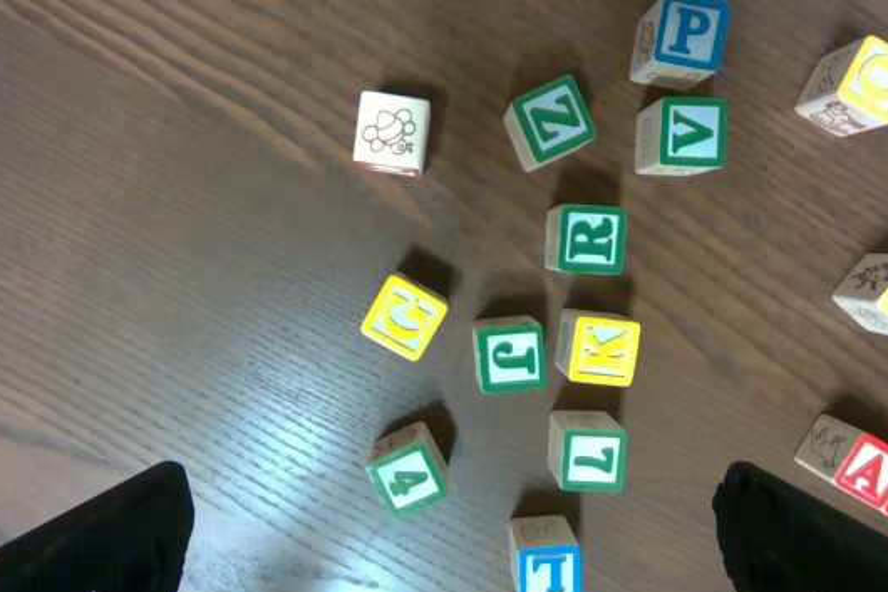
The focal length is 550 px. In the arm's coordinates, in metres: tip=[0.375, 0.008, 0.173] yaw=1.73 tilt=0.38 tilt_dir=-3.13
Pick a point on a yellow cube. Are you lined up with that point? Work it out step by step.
Yellow cube: at (406, 312)
Going straight down, the gripper lands at: (428, 350)
Gap right in the image ≈ -0.010 m
Gap up in the image ≈ 0.018 m
Image right, in the arm's axes = (cos(yaw), sin(yaw)) = (cos(1.73), sin(1.73)) = (-0.159, 0.987)
Image up, in the arm's axes = (-sin(yaw), cos(yaw)) = (-0.987, -0.159)
Move = gap right × image right + gap up × image up = -0.010 × (-0.159, 0.987) + 0.018 × (-0.987, -0.159) = (-0.016, -0.013) m
Goal = tip + move = (0.375, 0.008) + (-0.016, -0.013) = (0.359, -0.005) m
Distance to move = √((-0.016)² + (-0.013)²) = 0.021 m
Lined up (within 0.02 m)? 0.021 ≥ 0.02, so no
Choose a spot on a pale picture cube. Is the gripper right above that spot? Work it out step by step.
Pale picture cube: at (396, 116)
Going straight down, the gripper lands at: (428, 350)
Gap right in the image ≈ -0.015 m
Gap up in the image ≈ 0.104 m
Image right, in the arm's axes = (cos(yaw), sin(yaw)) = (cos(1.73), sin(1.73)) = (-0.159, 0.987)
Image up, in the arm's axes = (-sin(yaw), cos(yaw)) = (-0.987, -0.159)
Move = gap right × image right + gap up × image up = -0.015 × (-0.159, 0.987) + 0.104 × (-0.987, -0.159) = (-0.100, -0.031) m
Goal = tip + move = (0.375, 0.008) + (-0.100, -0.031) = (0.275, -0.023) m
Distance to move = √((-0.100)² + (-0.031)²) = 0.105 m
Lined up (within 0.02 m)? 0.105 ≥ 0.02, so no
